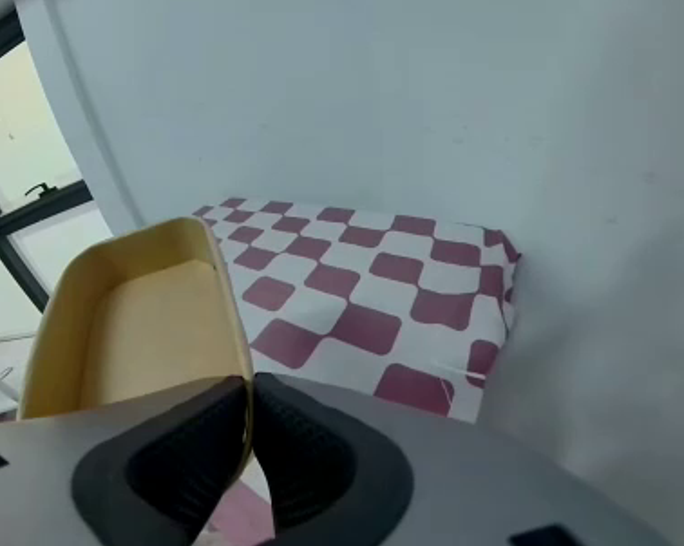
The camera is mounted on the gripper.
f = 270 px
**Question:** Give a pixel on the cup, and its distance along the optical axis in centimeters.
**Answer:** cup not found

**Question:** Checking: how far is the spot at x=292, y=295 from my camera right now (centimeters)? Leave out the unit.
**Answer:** 44.8

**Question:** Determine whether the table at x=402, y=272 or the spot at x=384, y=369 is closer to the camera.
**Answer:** spot at x=384, y=369

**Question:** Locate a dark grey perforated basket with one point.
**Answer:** not in this picture

